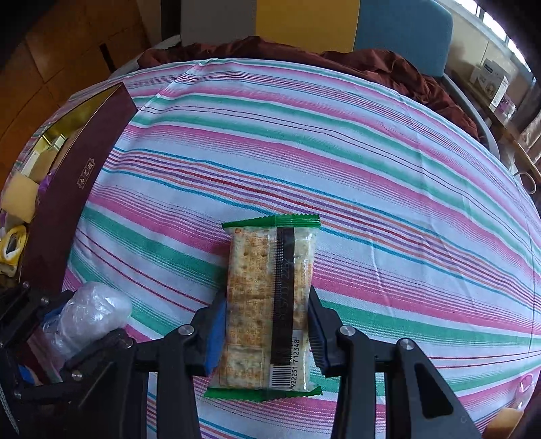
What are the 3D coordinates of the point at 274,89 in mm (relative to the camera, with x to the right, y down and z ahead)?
(11, -179, 210)

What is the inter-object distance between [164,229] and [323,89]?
0.25 meters

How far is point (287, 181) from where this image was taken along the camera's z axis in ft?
0.51

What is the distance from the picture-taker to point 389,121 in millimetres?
192

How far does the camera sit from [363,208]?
0.14m

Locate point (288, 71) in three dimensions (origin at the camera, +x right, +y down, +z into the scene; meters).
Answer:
(0.033, -0.244, 0.236)

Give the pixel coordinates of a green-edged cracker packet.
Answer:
(271, 304)

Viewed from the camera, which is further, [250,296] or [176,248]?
[176,248]

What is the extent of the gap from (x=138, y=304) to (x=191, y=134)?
160 millimetres

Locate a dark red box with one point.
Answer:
(73,189)

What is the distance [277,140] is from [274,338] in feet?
0.52

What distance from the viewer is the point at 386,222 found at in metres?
0.14

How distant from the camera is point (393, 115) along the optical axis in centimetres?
19.9

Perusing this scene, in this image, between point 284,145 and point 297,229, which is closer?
point 297,229

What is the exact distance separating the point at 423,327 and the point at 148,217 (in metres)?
0.22

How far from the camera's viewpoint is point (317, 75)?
231 millimetres

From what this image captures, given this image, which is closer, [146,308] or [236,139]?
[146,308]

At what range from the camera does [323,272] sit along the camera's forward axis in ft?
0.42

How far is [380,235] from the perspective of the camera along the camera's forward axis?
0.448 ft
